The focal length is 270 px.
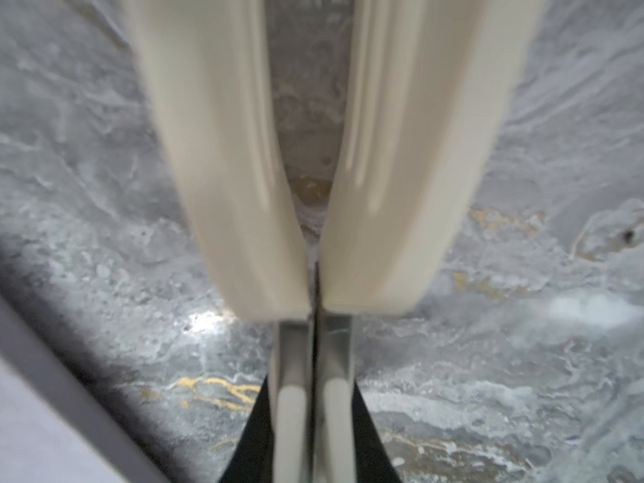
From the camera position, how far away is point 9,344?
0.072 meters

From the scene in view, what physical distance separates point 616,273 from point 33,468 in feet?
0.670

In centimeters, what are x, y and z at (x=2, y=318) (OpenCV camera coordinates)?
(-8.8, 2.0, 7.1)

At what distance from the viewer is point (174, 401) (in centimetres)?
9.2

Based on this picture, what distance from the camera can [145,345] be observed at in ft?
0.267

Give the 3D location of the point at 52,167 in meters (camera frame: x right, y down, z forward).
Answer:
(-0.062, -0.016, 0.060)

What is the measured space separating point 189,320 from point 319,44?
7.5cm

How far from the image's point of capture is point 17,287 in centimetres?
7.1

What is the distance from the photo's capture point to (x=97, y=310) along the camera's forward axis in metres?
0.075

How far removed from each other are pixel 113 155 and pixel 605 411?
0.179m

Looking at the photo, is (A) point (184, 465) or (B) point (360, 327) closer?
(B) point (360, 327)

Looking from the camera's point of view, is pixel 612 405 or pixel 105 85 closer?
pixel 105 85

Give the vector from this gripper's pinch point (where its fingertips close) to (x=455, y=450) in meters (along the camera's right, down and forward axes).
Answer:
(0.052, 0.029, 0.016)

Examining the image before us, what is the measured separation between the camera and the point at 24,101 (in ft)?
0.177

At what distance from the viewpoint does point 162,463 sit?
0.105 meters

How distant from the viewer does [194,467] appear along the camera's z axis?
10.6 centimetres

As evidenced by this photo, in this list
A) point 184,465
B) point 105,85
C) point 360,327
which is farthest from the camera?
point 184,465

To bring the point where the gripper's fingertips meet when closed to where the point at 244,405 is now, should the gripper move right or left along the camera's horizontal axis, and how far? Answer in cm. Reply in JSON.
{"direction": "left", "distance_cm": 2.9}

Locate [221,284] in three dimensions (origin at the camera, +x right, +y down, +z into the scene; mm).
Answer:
(-28, 11, 74)

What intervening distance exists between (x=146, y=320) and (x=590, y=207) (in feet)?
0.411

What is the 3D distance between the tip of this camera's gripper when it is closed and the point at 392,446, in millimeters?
39

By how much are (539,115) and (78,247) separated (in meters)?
0.116

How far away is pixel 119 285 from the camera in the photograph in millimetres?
73

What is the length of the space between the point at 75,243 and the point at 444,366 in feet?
0.374

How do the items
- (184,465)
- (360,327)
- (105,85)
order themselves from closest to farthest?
(105,85) → (360,327) → (184,465)

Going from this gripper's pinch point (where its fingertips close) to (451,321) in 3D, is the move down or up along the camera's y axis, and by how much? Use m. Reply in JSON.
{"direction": "up", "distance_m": 0.026}

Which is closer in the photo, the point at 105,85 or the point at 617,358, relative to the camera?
the point at 105,85
